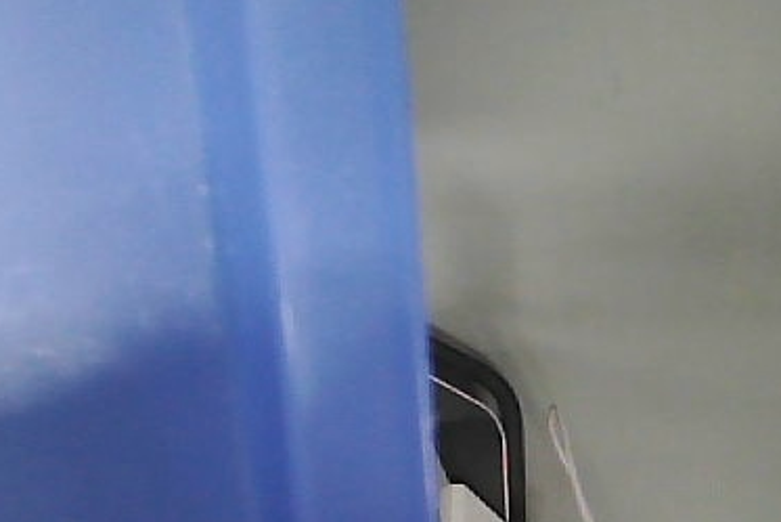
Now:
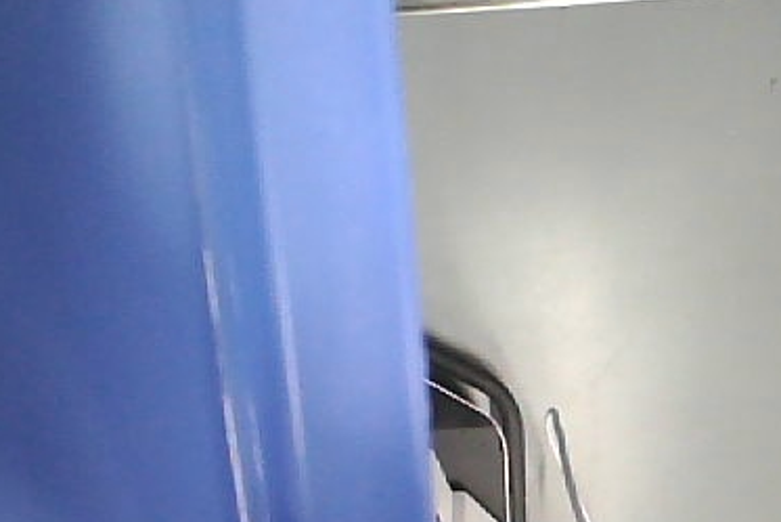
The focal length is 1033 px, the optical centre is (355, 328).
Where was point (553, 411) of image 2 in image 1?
[554, 408]
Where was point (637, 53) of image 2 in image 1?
[634, 43]
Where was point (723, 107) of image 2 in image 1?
[721, 98]
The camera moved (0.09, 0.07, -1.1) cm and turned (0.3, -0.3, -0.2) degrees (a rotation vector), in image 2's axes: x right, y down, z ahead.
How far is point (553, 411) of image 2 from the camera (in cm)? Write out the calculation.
Same point in image 1: (554, 408)
Lens distortion: small
Without the rotation = (554, 408) rotated by (-0.3, 0.3, 0.2) degrees = (559, 414)
Parallax in x = 559 - 553 = 6 px, too small to triangulate
Depth ≈ 100.1 cm
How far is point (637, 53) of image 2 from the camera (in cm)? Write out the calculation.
Same point in image 1: (634, 43)
Lens distortion: small
Without the rotation = (634, 43) rotated by (-0.3, 0.3, 0.2) degrees = (640, 49)
Parallax in y = 49 - 53 = -4 px, too small to triangulate
Depth ≈ 93.2 cm
